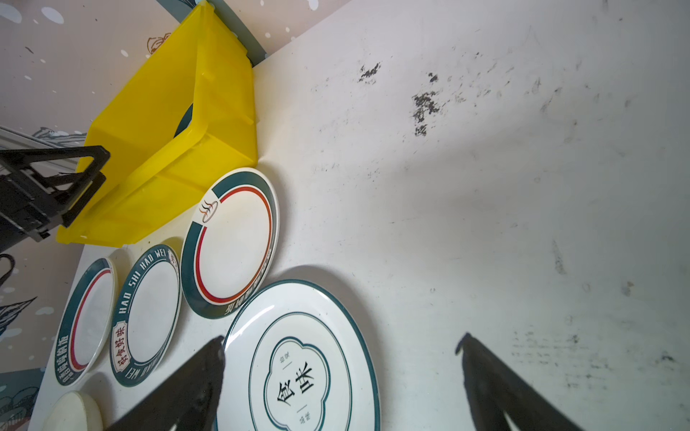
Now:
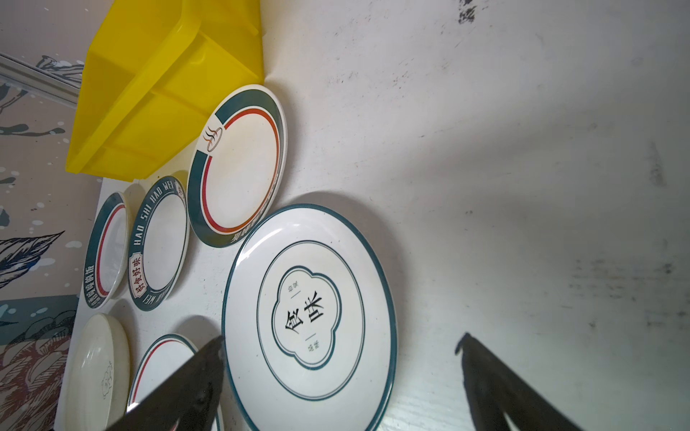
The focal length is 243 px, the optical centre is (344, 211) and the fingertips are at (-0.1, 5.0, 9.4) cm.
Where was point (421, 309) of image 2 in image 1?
[400, 376]
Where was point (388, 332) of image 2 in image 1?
[372, 401]
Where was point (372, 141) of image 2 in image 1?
[352, 223]
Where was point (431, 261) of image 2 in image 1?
[405, 332]
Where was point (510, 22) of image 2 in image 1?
[452, 140]
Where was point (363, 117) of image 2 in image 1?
[344, 202]
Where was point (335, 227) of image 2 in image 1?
[322, 302]
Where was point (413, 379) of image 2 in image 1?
out of view
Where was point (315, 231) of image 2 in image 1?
[305, 305]
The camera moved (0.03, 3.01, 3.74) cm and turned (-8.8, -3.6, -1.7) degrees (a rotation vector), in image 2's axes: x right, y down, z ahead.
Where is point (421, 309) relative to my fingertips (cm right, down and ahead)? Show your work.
Match in image 1: (400, 376)
Lens distortion: small, but non-square pixels can throw off triangulation
Depth ≈ 16.3 cm
Right of the camera ≈ 5.2 cm
Down from the camera ≈ 6.1 cm
From the fingertips = (right, down, depth) − fingertips = (5.2, 6.1, 16.3) − (-0.1, 5.0, 9.4) = (5.3, 1.1, 6.9) cm
Would closing now pinch that exact spot? no
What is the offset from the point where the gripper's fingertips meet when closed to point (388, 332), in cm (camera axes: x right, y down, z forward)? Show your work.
Match in image 1: (372, 401)
Lens distortion: small, but non-square pixels can throw off triangulation
Depth ≈ 16.2 cm
Right of the camera ≈ 3.0 cm
Down from the camera ≈ 7.5 cm
From the fingertips = (right, down, depth) − fingertips = (3.0, 7.5, 16.2) − (-0.1, 5.0, 9.4) = (3.1, 2.5, 6.8) cm
Would closing now pinch that exact spot? no
